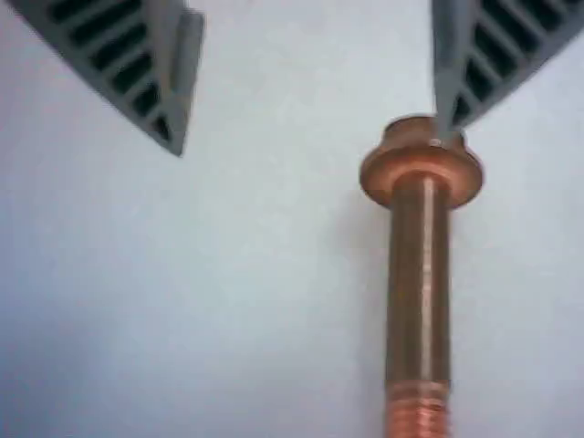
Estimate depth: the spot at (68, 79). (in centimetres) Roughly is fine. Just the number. 16
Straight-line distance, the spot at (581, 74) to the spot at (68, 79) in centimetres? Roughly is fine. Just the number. 18
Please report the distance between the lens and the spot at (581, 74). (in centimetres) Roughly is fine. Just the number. 13
